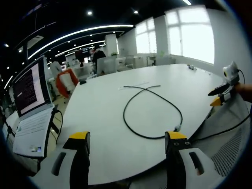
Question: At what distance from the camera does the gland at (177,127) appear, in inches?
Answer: Its depth is about 10.8 inches.

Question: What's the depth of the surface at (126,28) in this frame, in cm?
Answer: Approximately 376.6 centimetres.

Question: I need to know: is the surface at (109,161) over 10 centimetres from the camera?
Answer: yes

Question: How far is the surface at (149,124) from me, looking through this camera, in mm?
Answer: About 344 millimetres from the camera.

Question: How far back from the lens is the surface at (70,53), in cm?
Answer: Close to 456.5 centimetres.

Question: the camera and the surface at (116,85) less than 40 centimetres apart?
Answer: no

